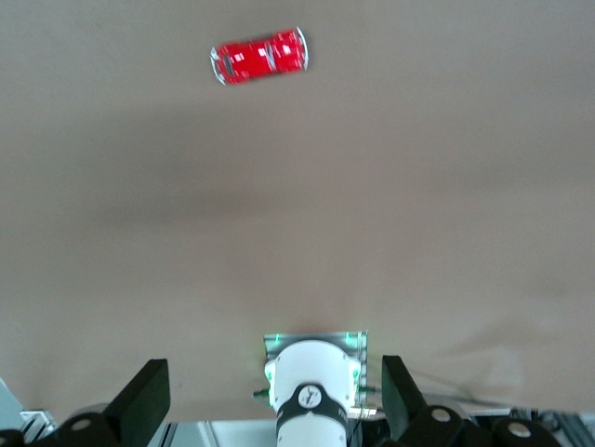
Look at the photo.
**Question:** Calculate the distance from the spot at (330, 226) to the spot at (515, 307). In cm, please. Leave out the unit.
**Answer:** 36.8

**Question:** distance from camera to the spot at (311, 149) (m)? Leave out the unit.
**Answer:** 0.496

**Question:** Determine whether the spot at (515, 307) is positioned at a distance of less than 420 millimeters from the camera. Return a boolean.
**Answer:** false

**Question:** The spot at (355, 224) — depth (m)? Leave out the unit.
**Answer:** 0.553

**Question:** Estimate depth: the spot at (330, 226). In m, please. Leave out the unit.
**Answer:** 0.556

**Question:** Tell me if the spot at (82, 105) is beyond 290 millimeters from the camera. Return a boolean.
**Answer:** true

